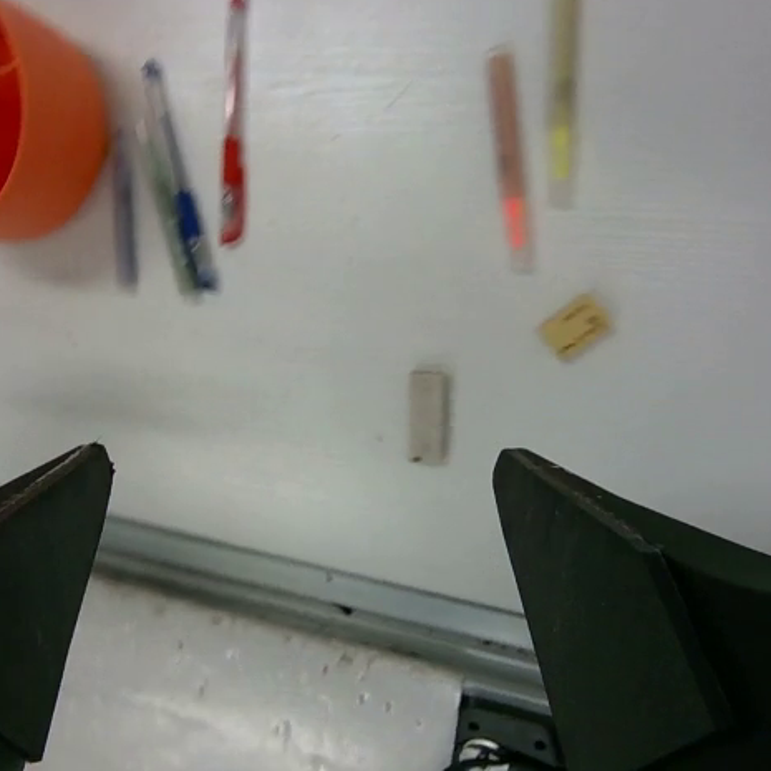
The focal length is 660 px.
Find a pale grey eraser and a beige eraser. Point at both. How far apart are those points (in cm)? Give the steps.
Pale grey eraser: pixel (430, 385), depth ≈ 37.8 cm
Beige eraser: pixel (581, 324), depth ≈ 34.7 cm
Gap in the image plane ≈ 8.1 cm
Depth gap = 37.8 - 34.7 = 3.1 cm
Straight-line distance = sqrt(gap in the image plane^2 + depth gap^2) = sqrt(8.1^2 + 3.1^2) = 8.7 cm
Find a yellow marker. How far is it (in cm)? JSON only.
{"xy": [559, 164], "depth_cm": 34.5}
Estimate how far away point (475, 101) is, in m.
0.357
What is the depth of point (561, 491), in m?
0.111
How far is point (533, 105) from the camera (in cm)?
34.8
